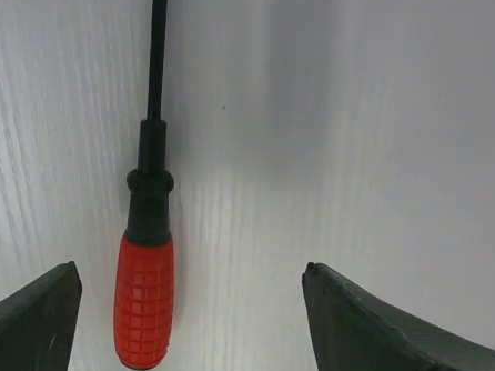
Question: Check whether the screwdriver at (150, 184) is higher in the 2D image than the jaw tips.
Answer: yes

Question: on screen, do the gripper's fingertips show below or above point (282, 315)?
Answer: above

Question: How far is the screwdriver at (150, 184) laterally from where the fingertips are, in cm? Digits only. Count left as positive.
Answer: 1.5

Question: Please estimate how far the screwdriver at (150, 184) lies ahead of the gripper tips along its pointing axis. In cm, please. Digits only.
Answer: 3.6

